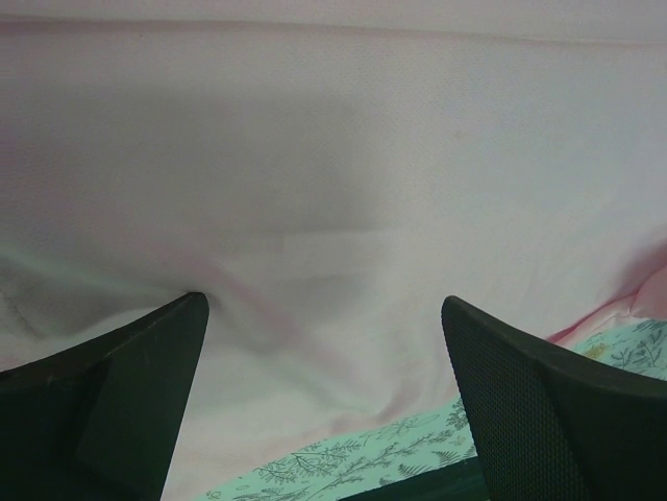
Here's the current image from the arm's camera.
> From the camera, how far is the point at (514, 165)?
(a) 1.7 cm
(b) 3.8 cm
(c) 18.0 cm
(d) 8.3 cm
c
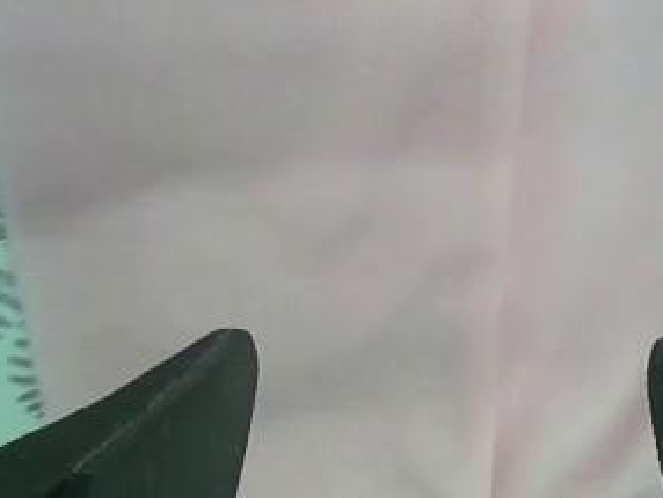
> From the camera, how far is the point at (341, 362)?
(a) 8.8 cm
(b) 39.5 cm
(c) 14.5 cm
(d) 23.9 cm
d
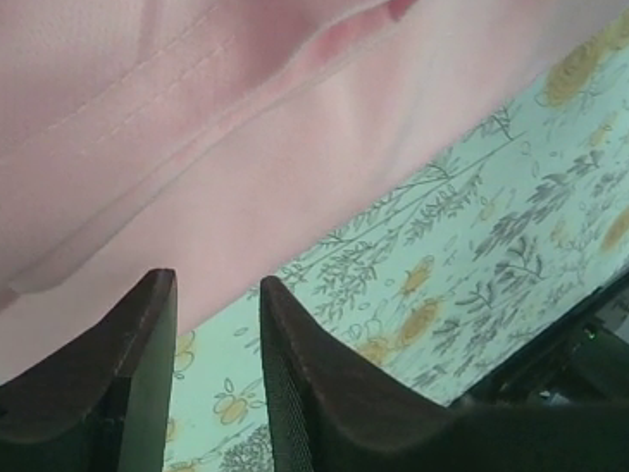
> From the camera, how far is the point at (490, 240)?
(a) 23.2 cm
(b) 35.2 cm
b
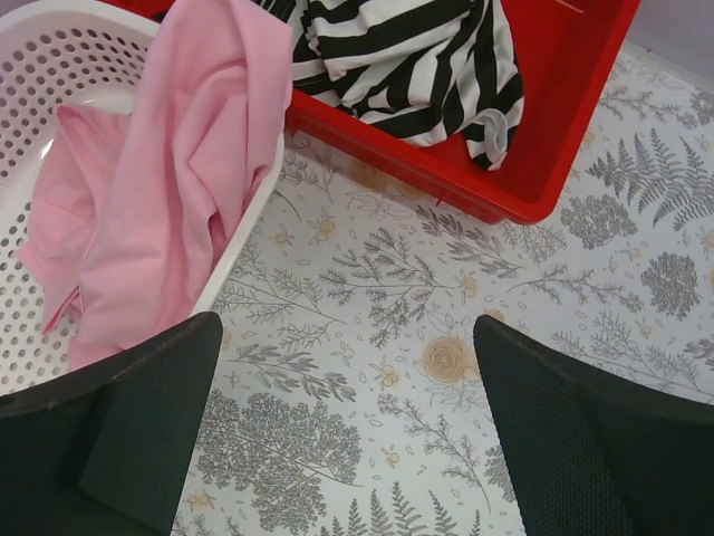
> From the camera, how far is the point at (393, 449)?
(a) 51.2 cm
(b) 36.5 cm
b
